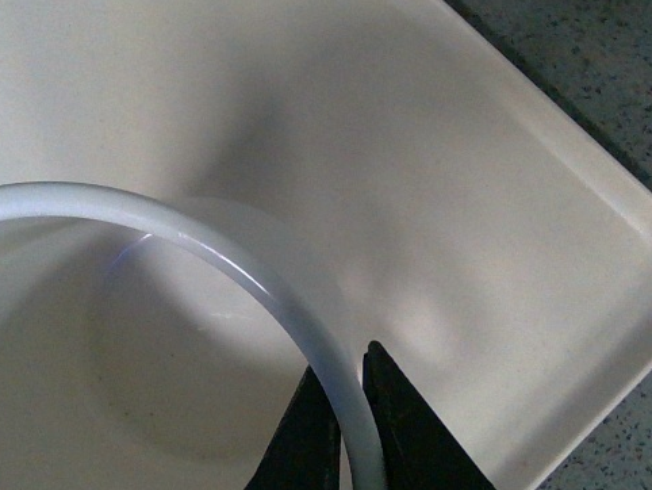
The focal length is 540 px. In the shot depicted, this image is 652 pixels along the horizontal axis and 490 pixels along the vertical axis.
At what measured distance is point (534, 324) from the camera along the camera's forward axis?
188mm

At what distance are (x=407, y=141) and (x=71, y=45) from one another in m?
0.126

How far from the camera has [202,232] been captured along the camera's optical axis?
0.071 metres

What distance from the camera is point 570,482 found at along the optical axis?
18.7 cm

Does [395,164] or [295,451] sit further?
[395,164]

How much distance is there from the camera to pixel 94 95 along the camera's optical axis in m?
0.189

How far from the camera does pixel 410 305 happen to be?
0.187 m

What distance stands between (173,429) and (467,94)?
15.0 cm

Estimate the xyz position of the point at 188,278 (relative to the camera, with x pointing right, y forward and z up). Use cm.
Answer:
(-4.5, 17.7, -1.1)

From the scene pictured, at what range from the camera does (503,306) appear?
18.8 cm

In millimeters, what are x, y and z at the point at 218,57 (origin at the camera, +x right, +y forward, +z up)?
(-38, 190, 67)

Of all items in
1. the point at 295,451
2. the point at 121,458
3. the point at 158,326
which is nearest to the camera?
the point at 295,451

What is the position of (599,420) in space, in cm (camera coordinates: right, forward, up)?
(9.4, 18.8, -6.0)

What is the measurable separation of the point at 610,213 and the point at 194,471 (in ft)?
0.534

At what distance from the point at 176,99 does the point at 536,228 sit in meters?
0.134

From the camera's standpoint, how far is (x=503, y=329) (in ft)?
0.616

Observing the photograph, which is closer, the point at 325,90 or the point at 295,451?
the point at 295,451

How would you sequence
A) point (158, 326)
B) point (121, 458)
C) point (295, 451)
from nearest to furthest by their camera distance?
point (295, 451)
point (121, 458)
point (158, 326)

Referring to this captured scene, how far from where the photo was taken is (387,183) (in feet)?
0.619

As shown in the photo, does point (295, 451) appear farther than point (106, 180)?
No

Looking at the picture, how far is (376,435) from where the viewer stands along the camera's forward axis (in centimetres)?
7.5

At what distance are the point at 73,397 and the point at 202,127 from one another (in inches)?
3.83

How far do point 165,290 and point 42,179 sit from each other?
0.062 metres
